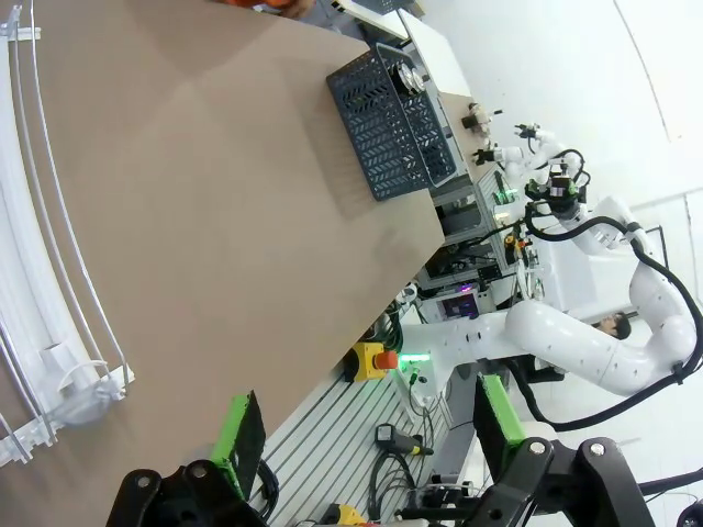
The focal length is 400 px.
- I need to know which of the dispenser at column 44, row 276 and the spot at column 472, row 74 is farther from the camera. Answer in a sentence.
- Of the two, the dispenser at column 44, row 276 and the spot at column 472, row 74, the farther is the spot at column 472, row 74.
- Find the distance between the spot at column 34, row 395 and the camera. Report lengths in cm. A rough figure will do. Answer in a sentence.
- The z-distance from the camera to the spot at column 34, row 395 is 23 cm.
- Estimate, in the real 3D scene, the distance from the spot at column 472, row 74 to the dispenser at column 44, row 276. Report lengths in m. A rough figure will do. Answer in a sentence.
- The straight-line distance between the spot at column 472, row 74 and the dispenser at column 44, row 276 is 4.45 m.
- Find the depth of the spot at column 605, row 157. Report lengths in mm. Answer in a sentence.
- The spot at column 605, row 157 sits 3598 mm from the camera.
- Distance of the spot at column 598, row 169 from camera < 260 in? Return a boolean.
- True
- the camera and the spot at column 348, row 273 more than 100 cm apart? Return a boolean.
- False
